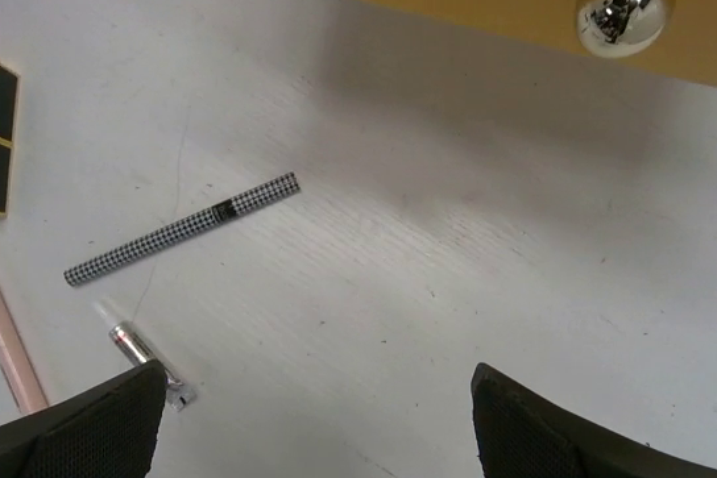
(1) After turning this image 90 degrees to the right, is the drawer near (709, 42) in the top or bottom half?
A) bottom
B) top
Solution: A
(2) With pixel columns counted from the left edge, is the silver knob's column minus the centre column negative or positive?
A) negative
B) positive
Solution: B
